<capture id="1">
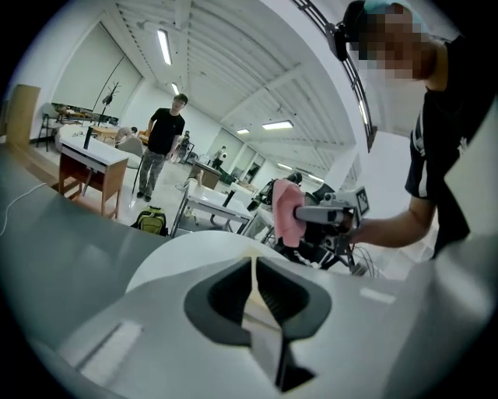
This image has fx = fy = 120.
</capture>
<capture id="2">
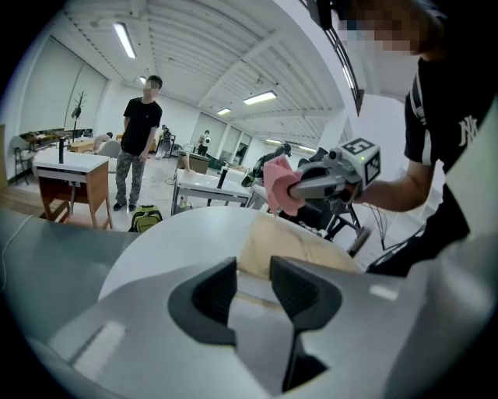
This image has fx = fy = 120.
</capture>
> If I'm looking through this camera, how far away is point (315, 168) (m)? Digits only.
0.23
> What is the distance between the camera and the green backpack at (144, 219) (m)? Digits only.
0.86
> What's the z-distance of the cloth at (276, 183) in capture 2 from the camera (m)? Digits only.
0.19
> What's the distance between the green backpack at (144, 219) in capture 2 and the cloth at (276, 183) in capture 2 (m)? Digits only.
1.27
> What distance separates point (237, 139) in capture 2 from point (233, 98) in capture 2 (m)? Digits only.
1.92
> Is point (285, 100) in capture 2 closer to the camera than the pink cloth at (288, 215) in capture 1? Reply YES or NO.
NO.
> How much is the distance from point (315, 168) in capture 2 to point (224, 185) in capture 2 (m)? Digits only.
1.05
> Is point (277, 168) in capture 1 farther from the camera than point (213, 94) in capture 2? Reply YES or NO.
YES.
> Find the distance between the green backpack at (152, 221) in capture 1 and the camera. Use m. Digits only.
0.97
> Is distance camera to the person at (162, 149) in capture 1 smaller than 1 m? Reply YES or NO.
NO.
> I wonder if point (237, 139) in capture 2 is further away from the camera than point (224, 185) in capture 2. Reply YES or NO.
YES.
